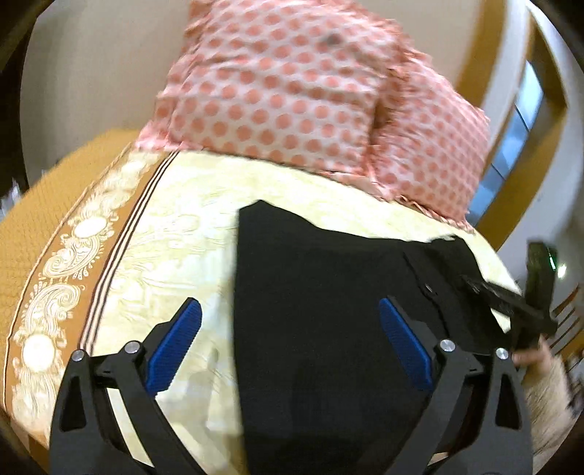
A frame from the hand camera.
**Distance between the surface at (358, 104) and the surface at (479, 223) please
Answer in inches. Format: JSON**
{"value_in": 68.5}

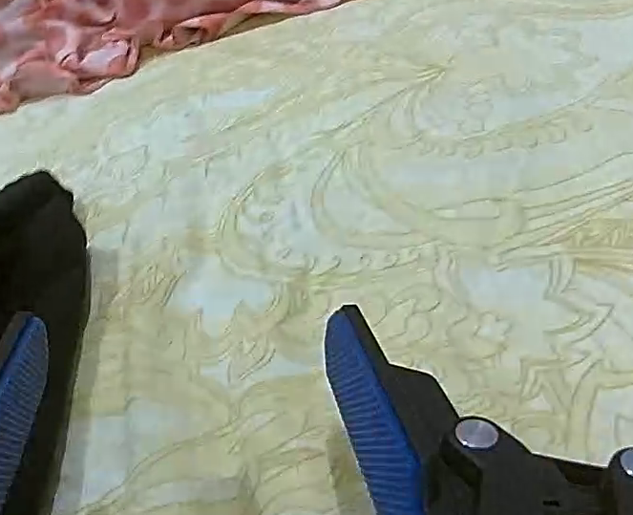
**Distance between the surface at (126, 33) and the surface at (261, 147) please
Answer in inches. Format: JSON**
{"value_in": 9.6}

